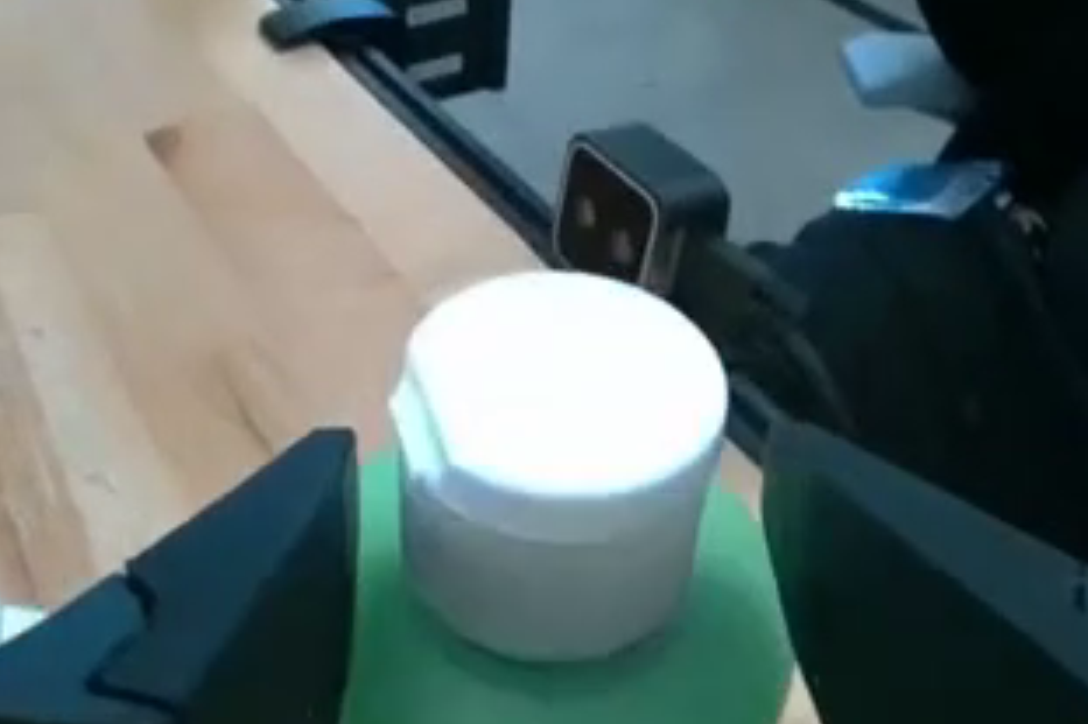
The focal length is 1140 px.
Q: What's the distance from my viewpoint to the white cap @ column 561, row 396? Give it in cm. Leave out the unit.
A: 9.7
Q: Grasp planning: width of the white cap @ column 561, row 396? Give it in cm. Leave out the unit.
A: 2.6
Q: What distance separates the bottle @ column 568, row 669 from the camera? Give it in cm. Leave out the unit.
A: 10.0
